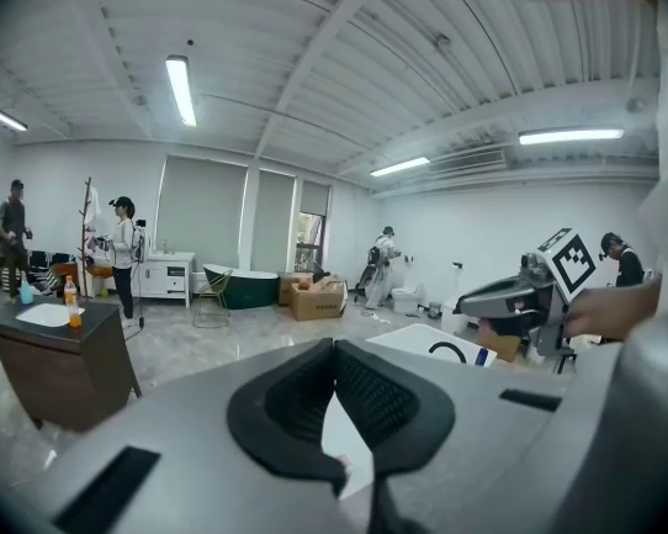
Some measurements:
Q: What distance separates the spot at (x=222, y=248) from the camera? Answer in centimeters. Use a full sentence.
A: The estimated depth of the spot at (x=222, y=248) from the camera is 321.4 cm.
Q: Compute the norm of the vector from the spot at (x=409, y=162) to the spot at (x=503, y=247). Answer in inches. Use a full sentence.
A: The Euclidean distance from the spot at (x=409, y=162) to the spot at (x=503, y=247) measures 82.2 in.
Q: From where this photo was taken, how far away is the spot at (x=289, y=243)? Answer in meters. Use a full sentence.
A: From the lens, the spot at (x=289, y=243) is about 3.885 m away.
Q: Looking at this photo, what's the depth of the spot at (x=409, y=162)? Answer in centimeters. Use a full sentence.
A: The distance from the camera to the spot at (x=409, y=162) is 245.4 cm.
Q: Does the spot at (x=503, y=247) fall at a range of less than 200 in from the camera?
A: yes
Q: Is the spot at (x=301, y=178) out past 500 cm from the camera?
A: no
